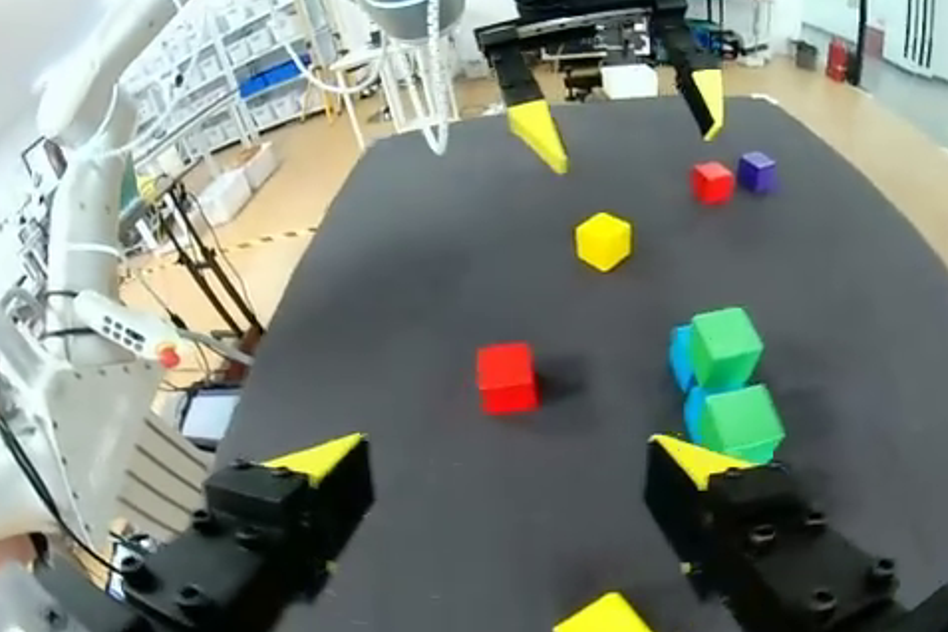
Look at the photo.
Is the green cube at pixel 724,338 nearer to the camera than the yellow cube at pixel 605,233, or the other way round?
The green cube
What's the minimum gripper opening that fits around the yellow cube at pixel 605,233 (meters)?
0.043m
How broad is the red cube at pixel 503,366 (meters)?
0.031m
